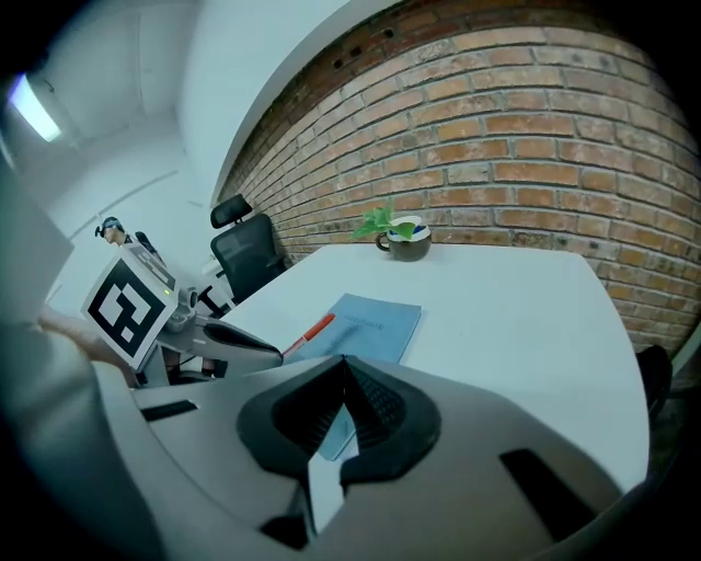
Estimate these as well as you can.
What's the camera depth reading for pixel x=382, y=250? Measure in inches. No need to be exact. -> 17
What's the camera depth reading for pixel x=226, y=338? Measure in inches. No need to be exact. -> 7
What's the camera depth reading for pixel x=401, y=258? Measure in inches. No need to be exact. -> 15
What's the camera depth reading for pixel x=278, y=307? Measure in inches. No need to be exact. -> 15
